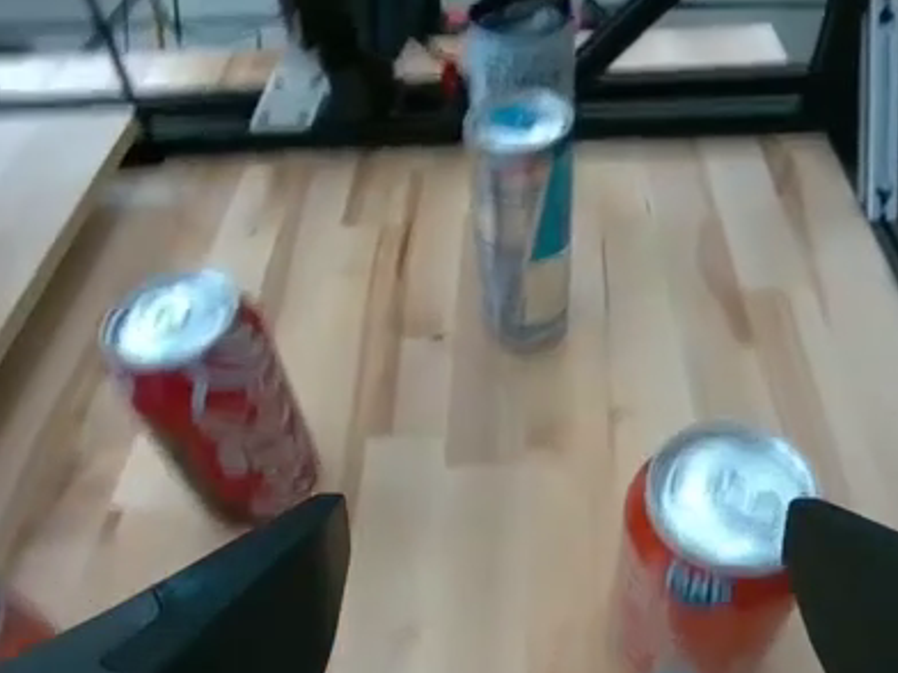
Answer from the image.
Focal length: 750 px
1. In the camera's view, should the gripper head left or right to get from the silver can @ (518, 127) to the red cola can @ (186, 333)?
Left.
2. Which side of the red cola can @ (186, 333), left or right from the camera's view, can a gripper come in from sideways with no risk of bumping the silver can @ (518, 127)?
Left.
